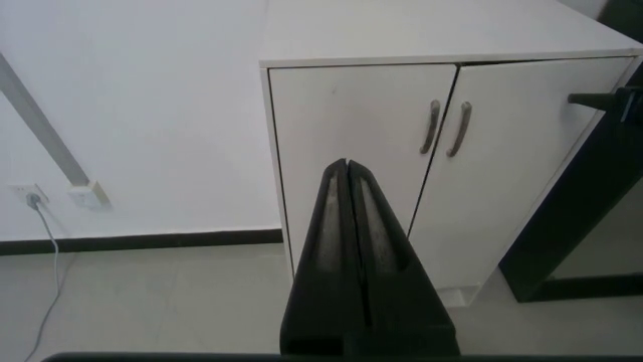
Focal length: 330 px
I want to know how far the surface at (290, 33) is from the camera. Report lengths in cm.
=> roughly 41.5 cm
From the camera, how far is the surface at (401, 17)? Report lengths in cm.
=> roughly 46.5 cm
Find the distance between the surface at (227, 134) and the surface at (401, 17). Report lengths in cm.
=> roughly 44.6 cm
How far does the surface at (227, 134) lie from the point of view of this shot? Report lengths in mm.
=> roughly 747 mm
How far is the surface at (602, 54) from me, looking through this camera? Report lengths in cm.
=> roughly 39.9 cm
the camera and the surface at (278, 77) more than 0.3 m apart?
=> yes
